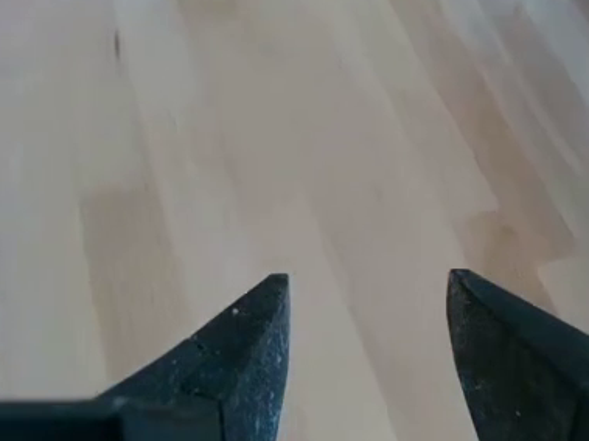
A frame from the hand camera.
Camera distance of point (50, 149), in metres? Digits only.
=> 0.331
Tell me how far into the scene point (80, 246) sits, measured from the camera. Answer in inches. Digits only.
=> 12.0
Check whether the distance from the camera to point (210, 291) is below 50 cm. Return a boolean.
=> True
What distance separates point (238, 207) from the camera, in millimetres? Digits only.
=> 334
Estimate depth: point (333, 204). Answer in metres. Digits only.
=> 0.347
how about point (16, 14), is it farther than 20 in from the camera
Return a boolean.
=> False
